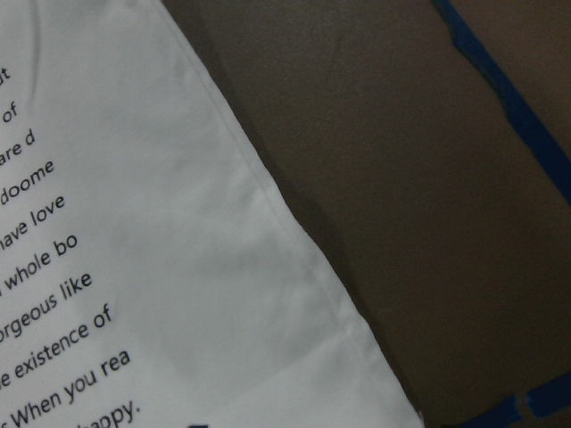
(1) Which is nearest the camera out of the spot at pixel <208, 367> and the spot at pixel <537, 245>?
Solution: spot at pixel <537, 245>
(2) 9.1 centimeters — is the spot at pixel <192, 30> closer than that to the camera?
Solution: No
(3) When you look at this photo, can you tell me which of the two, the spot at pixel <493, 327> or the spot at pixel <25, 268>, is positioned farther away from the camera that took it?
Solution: spot at pixel <25, 268>
